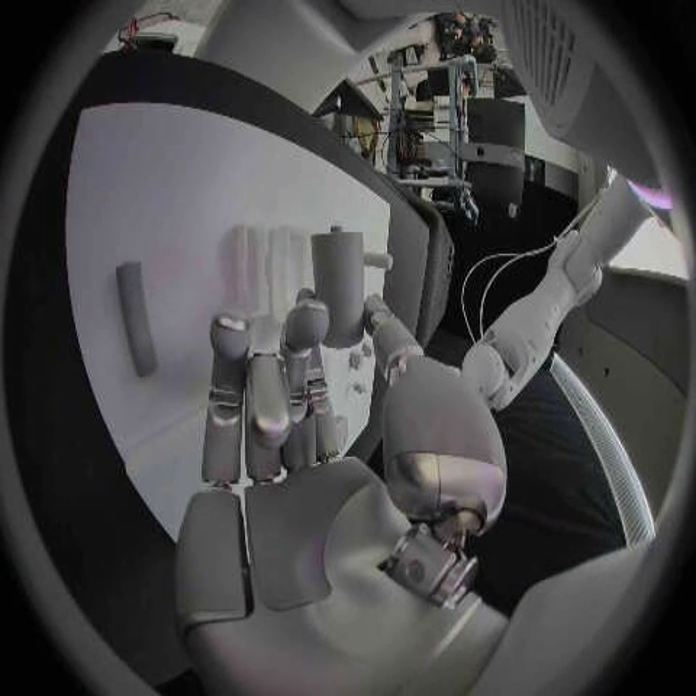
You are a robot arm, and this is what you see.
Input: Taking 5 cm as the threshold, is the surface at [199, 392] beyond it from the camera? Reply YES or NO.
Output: YES
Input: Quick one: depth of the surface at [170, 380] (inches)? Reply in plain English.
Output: Along the camera's viewing axis, the surface at [170, 380] is 3.9 in out.
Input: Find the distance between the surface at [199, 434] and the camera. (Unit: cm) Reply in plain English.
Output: The camera sees the surface at [199, 434] at a depth of 11.8 cm.
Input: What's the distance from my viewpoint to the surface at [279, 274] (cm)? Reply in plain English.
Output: The distance between the lens and the surface at [279, 274] is 15.1 cm.
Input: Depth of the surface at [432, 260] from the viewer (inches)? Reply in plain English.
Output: The camera sees the surface at [432, 260] at a depth of 35.7 in.
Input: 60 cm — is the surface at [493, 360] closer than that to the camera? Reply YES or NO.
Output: YES
